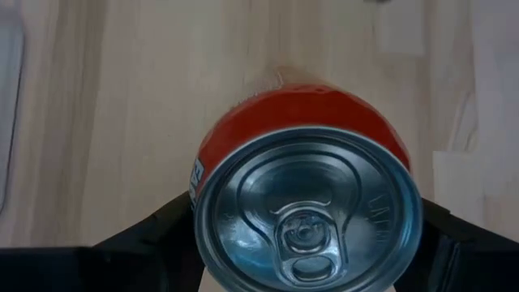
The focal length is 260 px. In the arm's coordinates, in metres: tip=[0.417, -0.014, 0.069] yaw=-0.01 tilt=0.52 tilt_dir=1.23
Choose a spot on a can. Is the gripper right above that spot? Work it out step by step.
Can: at (305, 195)
Spot straight below the gripper: (285, 194)
Error right in the image ≈ -0.008 m (measured parallel to the ground, though from here the point appears right of the landing spot)
Error up in the image ≈ 0.001 m
Image right, in the arm's axes = (cos(yaw), sin(yaw)) = (cos(-0.01), sin(-0.01)) = (1.000, -0.010)
Image up, in the arm's axes = (-sin(yaw), cos(yaw)) = (0.010, 1.000)
Move = error right · image right + error up · image up = -0.008 · (1.000, -0.010) + 0.001 · (0.010, 1.000) = (-0.008, 0.001) m
Target = tip + move = (0.417, -0.014) + (-0.008, 0.001) = (0.409, -0.013) m
Length of the move = √((-0.008)² + 0.001²) = 0.008 m
Lined up (within 0.02 m)? 0.008 < 0.02, so yes
